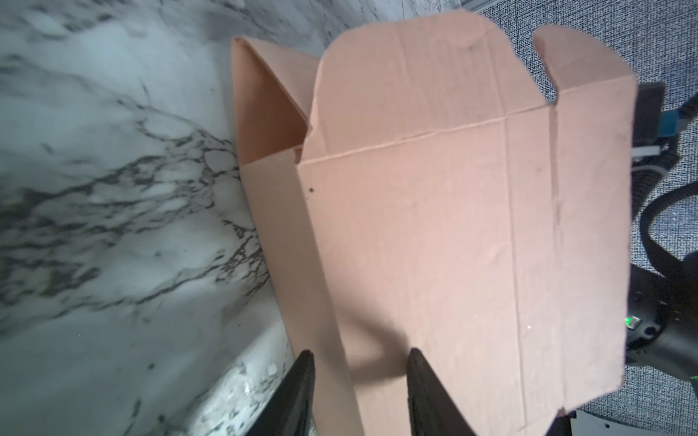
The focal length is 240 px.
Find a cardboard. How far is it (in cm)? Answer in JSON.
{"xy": [440, 198], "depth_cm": 8.4}
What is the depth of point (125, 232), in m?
0.072
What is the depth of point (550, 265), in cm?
10.6
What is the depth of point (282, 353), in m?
0.114
